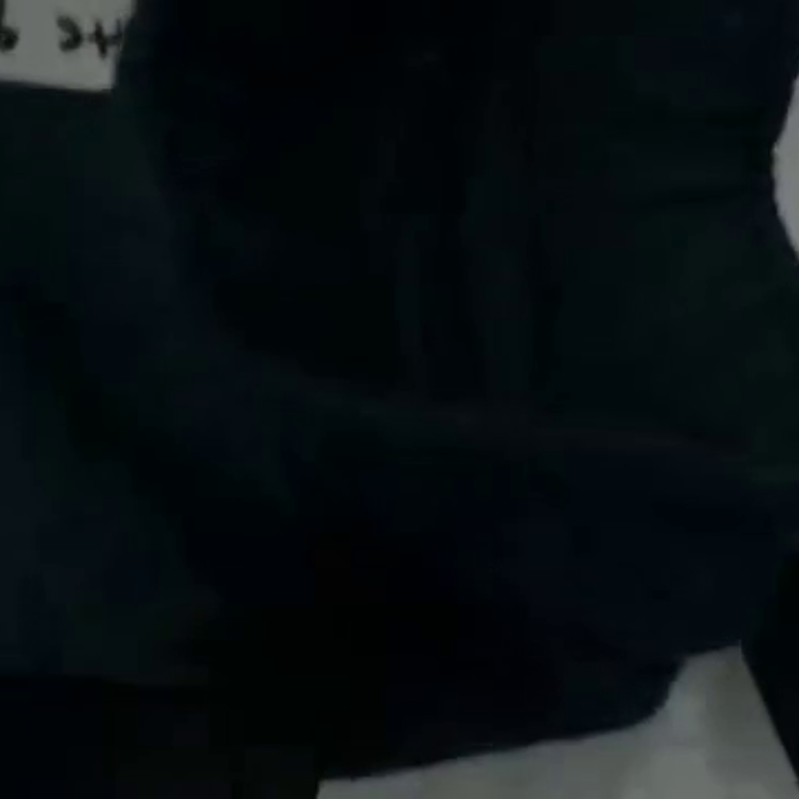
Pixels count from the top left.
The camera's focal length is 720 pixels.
[request] How far is the white tag from me, looking through this camera in inches? Leave out the unit.
[reply] 5.1
[request] Euclidean distance, fingertips → the dark cloth near <318, 398> in inches? Leave out the unit.
[reply] 1.7
[request] up or down in the picture so the gripper points at the white tag
[reply] up
[request] How far must I translate sideways so my jaws align with the white tag in inches? Leave out the unit. Positive means right.
[reply] -3.6
